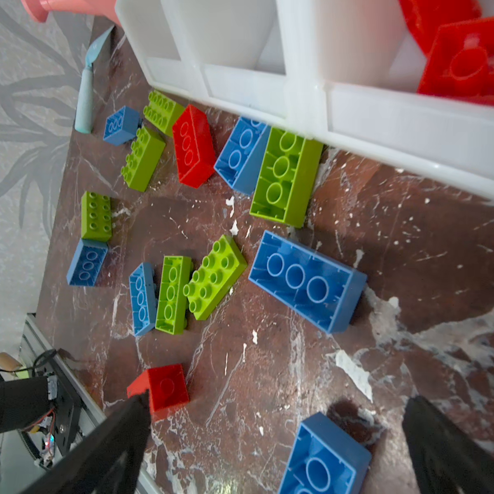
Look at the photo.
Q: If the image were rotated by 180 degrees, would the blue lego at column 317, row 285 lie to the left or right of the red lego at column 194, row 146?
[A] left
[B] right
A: [A] left
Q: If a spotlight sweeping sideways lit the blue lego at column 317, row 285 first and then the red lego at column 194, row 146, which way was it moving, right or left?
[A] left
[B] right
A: [A] left
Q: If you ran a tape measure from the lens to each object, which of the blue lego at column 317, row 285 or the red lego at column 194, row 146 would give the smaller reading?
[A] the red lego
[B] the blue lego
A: [B] the blue lego
